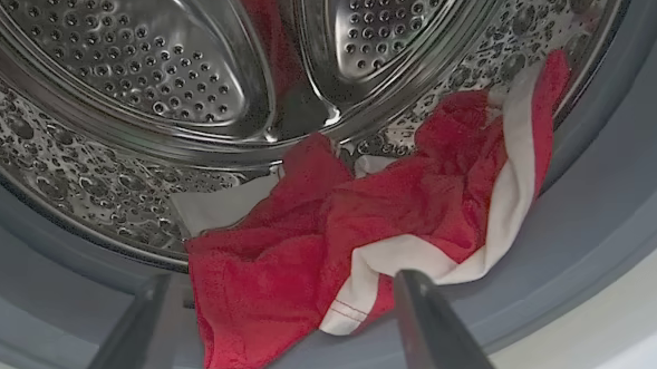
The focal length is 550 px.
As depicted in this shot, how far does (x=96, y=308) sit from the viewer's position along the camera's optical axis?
8.76 inches

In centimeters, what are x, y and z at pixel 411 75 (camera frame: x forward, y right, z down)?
(53.4, 7.7, -10.2)

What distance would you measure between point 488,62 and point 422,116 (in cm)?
7.5

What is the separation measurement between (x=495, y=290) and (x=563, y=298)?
0.028 metres

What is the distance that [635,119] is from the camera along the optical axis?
226 millimetres

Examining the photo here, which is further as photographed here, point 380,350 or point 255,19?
point 255,19

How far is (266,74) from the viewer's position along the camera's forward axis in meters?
0.519

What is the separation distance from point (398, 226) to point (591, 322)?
0.100m

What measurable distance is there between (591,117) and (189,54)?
34.8 cm

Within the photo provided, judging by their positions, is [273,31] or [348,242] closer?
[348,242]

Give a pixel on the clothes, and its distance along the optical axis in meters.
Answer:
(335, 246), 0.283 meters

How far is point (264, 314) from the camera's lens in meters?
0.259

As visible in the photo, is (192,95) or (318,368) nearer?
(318,368)

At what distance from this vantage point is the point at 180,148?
1.729ft

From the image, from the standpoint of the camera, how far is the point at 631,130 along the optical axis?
22.7 cm

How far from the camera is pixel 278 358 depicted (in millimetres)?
244

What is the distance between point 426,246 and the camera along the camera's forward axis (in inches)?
10.43

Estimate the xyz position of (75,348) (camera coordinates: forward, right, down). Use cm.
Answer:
(19.6, -9.6, 6.3)
